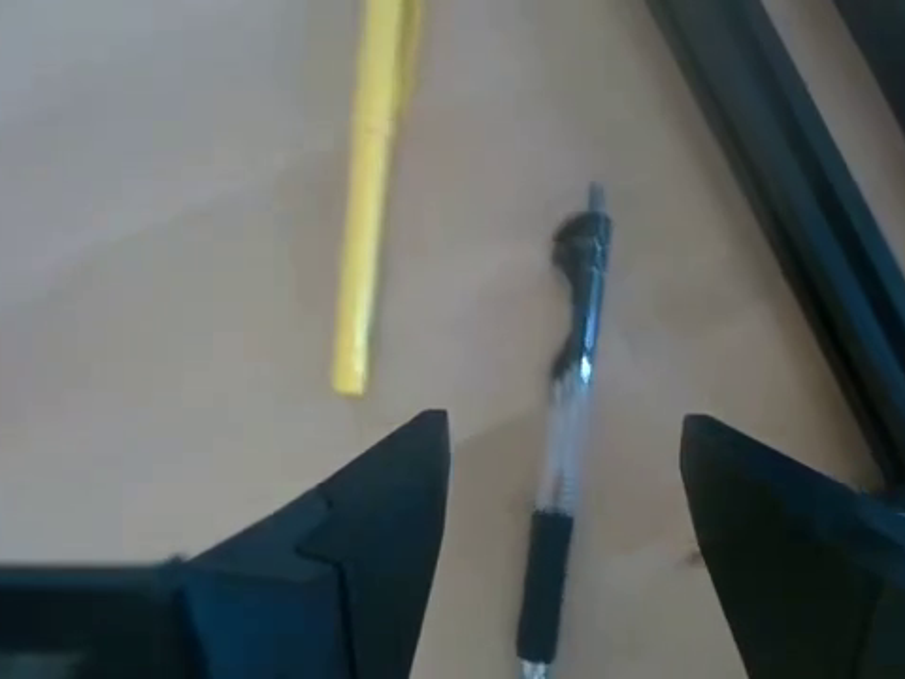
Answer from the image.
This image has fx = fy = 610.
How much should the claw move across and up or down to aim at the yellow pen in centimetres?
Answer: left: 4.9; up: 6.7
the depth at the yellow pen in centimetres?
Answer: 18.5
